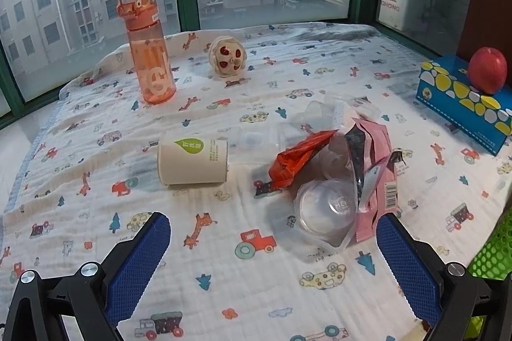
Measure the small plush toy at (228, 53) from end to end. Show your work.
Real span ≈ 7.8 cm
Endpoints: (213, 69), (239, 43)
Span in the image = sqrt((239 - 213)^2 + (69 - 43)^2) = 37 px
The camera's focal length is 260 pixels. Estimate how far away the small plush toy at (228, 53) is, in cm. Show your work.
Depth = focal length * real span / span in the image = 260 * 7.8 / 37 = 54.8 cm
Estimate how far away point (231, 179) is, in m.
0.337
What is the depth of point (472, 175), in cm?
31.4
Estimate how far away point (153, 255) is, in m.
0.090
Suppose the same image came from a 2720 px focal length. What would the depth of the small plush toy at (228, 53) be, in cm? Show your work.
Depth = focal length * real span / span in the image = 2720 * 7.8 / 37 = 573.4 cm
